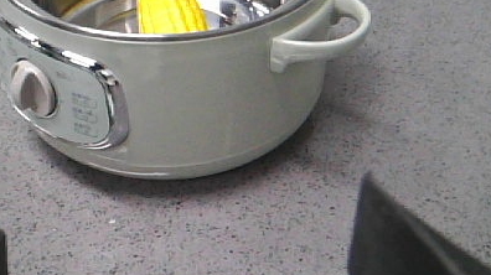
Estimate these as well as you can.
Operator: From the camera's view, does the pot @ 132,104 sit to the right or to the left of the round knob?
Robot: right
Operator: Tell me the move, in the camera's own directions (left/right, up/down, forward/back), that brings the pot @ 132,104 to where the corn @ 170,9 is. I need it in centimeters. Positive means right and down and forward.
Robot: (2.4, -6.5, 7.0)
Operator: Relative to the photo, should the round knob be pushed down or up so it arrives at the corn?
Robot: up
